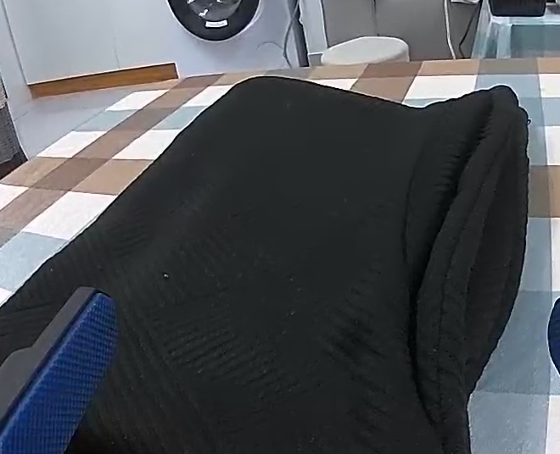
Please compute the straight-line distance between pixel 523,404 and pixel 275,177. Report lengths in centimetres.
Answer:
I get 23.3 cm.
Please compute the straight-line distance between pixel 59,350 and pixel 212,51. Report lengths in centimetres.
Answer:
I get 269.5 cm.
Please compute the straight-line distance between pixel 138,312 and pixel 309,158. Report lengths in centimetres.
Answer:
I get 17.5 cm.
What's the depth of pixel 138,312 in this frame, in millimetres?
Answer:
277 mm, roughly.
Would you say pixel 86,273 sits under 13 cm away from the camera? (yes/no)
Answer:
No.
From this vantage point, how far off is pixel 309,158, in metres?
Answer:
Its depth is about 0.382 m.
